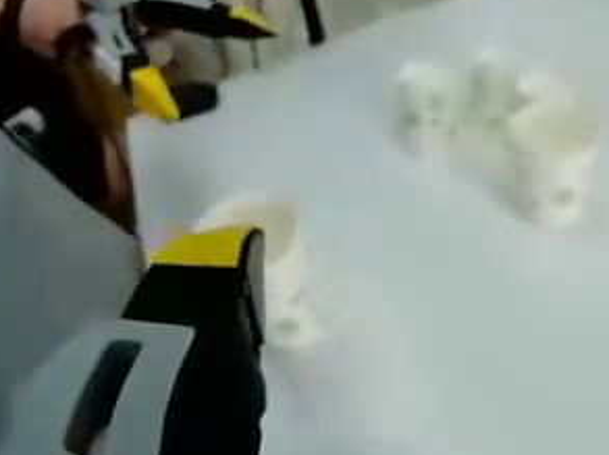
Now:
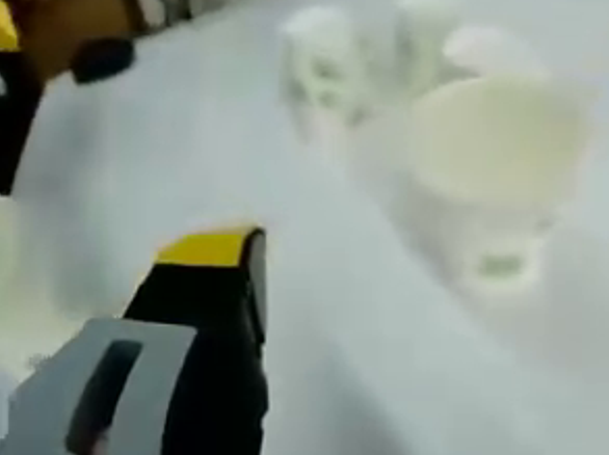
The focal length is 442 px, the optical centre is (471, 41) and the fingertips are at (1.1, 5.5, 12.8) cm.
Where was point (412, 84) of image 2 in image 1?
[486, 111]
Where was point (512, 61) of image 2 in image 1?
[552, 92]
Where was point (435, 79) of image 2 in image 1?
[507, 107]
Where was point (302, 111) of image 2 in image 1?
[410, 135]
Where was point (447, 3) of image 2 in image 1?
[507, 54]
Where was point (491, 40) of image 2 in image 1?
[546, 81]
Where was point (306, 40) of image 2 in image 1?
[420, 82]
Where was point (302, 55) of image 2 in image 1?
[417, 93]
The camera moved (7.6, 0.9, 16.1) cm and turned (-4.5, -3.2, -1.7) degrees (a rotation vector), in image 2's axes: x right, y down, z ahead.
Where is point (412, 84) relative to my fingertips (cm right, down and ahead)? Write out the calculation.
In image 1: (486, 111)
Lens distortion: small
Without the rotation = (486, 111) rotated by (4.5, 3.2, 1.7) degrees = (509, 77)
Shift in x = 509 - 412 = 97 px
Pixels from centre = 509 - 471 = 38 px
Depth = (focal length * move right - pixels from centre * move ahead) / shift = (442 * 7.6 - 38 * 16.1) / 97 = (3359.2 - 611.8) / 97 = 2747.4 / 97 = 28.3 cm
Right of the camera = (x - centre x) * depth / focal length = (412 - 471) * 28.3 / 442 = -3.8 cm
Down from the camera = (y - centre y) * depth / focal length = (84 - 41) * 28.3 / 442 = 2.8 cm
From the fingertips = (right, down, depth) - fingertips = (-3.8, 2.8, 28.3) - (1.1, 5.5, 12.8) = (-4.9, -2.7, 15.5) cm
Would the fingertips close on that exact spot? no
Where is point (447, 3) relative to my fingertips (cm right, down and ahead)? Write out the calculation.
In image 1: (507, 54)
Lens distortion: small
Without the rotation = (507, 54) rotated by (4.5, 3.2, 1.7) degrees = (532, 21)
Shift in x = 532 - 447 = 85 px
Pixels from centre = 532 - 471 = 61 px
Depth = (focal length * move right - pixels from centre * move ahead) / shift = (442 * 7.6 - 61 * 16.1) / 85 = (3359.2 - 982.1) / 85 = 2377.1 / 85 = 28.0 cm
Right of the camera = (x - centre x) * depth / focal length = (447 - 471) * 28.0 / 442 = -1.5 cm
Down from the camera = (y - centre y) * depth / focal length = (3 - 41) * 28.0 / 442 = -2.4 cm
From the fingertips = (right, down, depth) - fingertips = (-1.5, -2.4, 28.0) - (1.1, 5.5, 12.8) = (-2.6, -7.9, 15.2) cm
Would the fingertips close on that exact spot? no
